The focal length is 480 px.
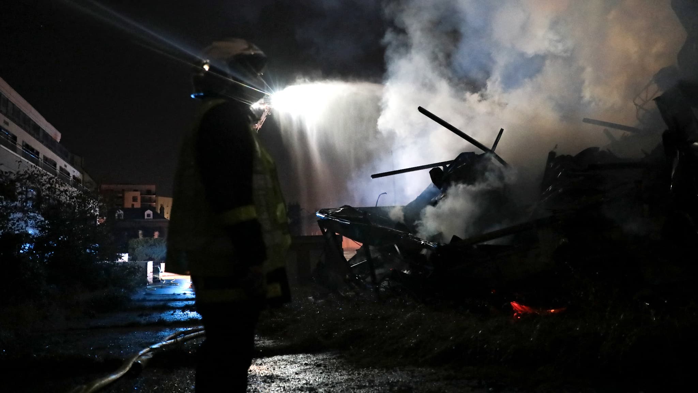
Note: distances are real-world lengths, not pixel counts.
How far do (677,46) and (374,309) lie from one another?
9.88 meters

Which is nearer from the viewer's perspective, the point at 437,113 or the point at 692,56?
the point at 692,56

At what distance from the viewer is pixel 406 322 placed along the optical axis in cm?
484

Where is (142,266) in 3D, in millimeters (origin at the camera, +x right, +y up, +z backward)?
(-9249, -3119, -21469)

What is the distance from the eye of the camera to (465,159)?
27.4 feet

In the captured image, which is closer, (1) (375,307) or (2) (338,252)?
(1) (375,307)

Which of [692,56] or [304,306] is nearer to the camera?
[304,306]

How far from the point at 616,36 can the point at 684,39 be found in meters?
1.67

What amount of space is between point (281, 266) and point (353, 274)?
668cm

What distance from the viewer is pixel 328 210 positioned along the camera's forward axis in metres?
8.56

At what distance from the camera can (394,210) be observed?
10039 millimetres

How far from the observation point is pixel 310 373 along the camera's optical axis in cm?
387

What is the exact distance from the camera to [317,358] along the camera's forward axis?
441cm

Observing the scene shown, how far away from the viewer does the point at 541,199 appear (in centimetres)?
709

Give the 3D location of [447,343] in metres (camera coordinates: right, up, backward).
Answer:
(0.83, -1.24, -4.07)

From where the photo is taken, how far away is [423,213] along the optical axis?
9.04m

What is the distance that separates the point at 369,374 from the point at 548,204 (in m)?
4.12

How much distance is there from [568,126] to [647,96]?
2025 mm

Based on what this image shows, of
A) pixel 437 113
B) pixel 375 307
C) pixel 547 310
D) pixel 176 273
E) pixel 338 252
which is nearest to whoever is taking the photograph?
pixel 176 273

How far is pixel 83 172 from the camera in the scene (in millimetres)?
68312

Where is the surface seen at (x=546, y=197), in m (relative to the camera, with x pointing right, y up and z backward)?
(2.85, -0.01, -6.91)

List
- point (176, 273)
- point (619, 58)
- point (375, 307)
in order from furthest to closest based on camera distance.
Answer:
point (619, 58) → point (375, 307) → point (176, 273)

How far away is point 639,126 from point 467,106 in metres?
4.78
